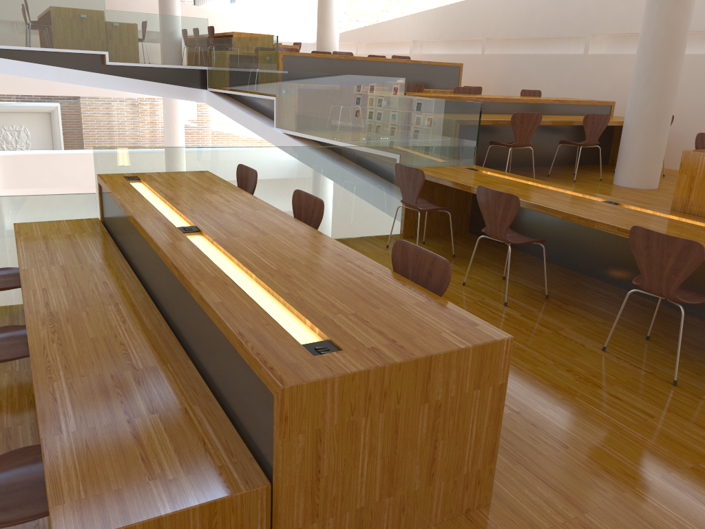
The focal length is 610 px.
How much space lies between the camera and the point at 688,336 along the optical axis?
137 inches

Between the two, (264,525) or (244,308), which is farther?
(244,308)

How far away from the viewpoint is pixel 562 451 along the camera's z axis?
7.66 feet

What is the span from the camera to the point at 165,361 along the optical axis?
2.25 metres

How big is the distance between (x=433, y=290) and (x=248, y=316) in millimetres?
770

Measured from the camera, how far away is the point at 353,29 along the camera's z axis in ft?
46.4

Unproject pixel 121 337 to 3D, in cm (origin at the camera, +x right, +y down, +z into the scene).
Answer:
(-92, 29, 242)

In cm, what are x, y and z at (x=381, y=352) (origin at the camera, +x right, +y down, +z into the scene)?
(8, 24, 170)

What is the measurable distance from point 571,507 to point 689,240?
1.42 meters

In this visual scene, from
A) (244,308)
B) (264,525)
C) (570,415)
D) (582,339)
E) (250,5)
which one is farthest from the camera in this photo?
(250,5)

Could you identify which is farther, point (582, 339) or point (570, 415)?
point (582, 339)

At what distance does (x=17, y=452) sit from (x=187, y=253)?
924mm

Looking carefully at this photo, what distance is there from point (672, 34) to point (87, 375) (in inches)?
230

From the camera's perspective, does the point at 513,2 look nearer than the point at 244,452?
No

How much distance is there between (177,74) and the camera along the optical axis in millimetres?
10430

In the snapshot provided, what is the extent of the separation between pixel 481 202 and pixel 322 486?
2.64m

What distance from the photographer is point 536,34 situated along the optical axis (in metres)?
9.41

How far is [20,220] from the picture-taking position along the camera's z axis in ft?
13.4

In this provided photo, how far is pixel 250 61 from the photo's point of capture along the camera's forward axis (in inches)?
353

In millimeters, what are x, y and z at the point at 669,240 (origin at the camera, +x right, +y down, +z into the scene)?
(1474, -114, 2839)

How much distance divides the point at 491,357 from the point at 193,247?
53.8 inches

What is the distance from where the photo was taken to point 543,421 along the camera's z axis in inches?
99.7

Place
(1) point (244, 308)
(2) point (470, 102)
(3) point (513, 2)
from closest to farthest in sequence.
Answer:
1. (1) point (244, 308)
2. (2) point (470, 102)
3. (3) point (513, 2)
